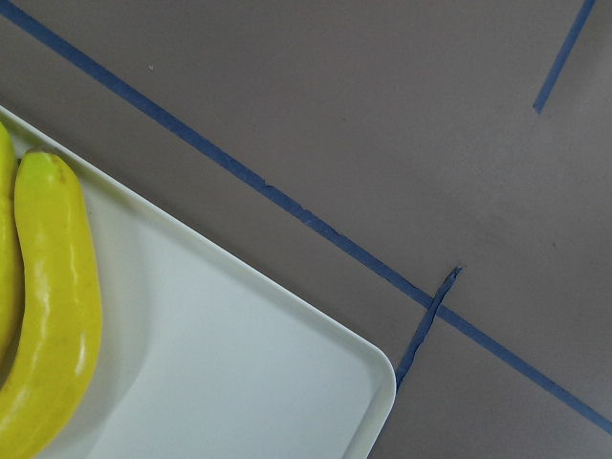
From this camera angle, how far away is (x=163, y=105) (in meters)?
0.302

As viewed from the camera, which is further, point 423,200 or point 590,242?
point 590,242

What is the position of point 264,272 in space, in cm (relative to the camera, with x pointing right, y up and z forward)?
(-3.0, -2.8, 31.5)

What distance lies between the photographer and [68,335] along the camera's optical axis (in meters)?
0.247

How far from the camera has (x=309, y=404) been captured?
0.316 m

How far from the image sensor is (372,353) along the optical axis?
327 mm

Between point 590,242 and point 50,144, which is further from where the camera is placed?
point 590,242

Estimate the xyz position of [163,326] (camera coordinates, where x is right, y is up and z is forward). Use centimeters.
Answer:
(-9.3, -6.2, 29.1)

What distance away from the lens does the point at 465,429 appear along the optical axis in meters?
0.356

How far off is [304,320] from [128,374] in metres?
0.121

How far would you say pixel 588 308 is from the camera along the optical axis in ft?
1.325

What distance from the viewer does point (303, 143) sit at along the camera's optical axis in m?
0.331

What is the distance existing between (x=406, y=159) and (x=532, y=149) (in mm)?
128

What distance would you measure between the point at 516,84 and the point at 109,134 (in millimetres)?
340

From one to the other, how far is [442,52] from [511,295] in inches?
8.44

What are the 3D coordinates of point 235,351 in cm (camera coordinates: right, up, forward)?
(-4.8, -8.2, 30.4)

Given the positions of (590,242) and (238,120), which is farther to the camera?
(590,242)

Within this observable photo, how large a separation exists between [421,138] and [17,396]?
323 mm

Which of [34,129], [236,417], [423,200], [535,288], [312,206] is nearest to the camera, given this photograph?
[34,129]

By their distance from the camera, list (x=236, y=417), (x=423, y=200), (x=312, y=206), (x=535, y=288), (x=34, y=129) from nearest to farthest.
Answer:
1. (x=34, y=129)
2. (x=236, y=417)
3. (x=312, y=206)
4. (x=423, y=200)
5. (x=535, y=288)

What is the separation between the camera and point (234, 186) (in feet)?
1.026

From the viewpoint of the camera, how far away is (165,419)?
0.944 ft

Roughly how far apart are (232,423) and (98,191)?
17.6 centimetres
